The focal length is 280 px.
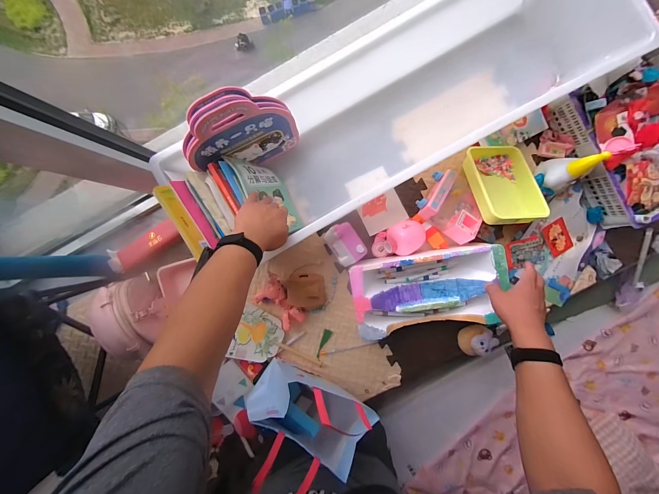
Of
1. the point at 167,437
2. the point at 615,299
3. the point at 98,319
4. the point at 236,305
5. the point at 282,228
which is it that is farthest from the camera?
the point at 615,299

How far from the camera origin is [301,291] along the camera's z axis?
67.8cm

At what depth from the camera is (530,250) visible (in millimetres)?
710

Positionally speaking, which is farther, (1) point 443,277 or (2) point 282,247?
(1) point 443,277

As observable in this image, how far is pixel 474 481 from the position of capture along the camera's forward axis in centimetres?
91.5

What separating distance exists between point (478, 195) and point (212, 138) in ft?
1.902

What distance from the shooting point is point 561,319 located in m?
0.896

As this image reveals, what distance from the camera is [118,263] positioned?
2.391 ft

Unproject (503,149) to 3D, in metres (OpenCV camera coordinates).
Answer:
(0.428, -0.238, 0.683)

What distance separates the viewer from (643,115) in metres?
0.603

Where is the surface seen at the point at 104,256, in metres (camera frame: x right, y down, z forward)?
(-0.606, 0.026, 0.750)

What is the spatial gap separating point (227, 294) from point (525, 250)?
721 millimetres

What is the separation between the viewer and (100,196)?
2.369 ft

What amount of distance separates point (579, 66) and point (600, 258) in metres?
0.468

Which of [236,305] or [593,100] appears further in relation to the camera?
[593,100]

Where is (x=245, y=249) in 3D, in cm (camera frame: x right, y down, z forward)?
(-12.6, 0.4, 42.0)

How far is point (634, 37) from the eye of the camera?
0.546m

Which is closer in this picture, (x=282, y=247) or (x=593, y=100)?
(x=282, y=247)

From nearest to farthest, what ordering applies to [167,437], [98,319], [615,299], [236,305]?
1. [167,437]
2. [236,305]
3. [98,319]
4. [615,299]

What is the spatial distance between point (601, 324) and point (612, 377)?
0.182 metres

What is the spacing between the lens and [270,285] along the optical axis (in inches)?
27.64

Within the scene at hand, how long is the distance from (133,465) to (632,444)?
4.322 ft

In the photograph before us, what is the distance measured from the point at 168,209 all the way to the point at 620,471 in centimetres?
147.2
